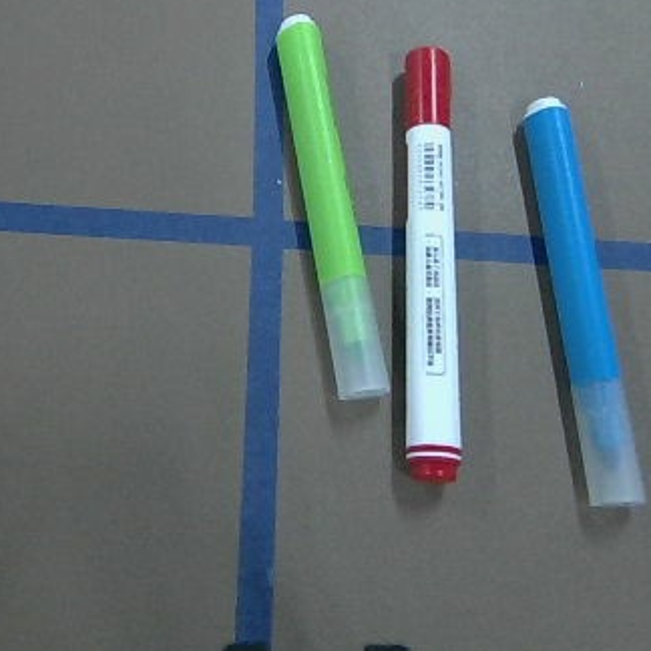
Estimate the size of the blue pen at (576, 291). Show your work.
Actual span ≈ 12.9 cm
Edge pixels: (540, 101), (618, 506)
Span in pixels = √((618 - 540)² + (506 - 101)²) = 412 px
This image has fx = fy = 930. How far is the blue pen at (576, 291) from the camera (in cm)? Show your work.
Distance from the camera = focal length × actual span / span in pixels = 930 × 12.9 / 412 = 29.1 cm
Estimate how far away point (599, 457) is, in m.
0.270
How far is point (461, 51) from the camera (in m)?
0.336
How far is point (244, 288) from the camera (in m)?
0.292
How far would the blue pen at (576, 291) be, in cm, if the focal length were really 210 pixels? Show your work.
Distance from the camera = focal length × actual span / span in pixels = 210 × 12.9 / 412 = 6.6 cm
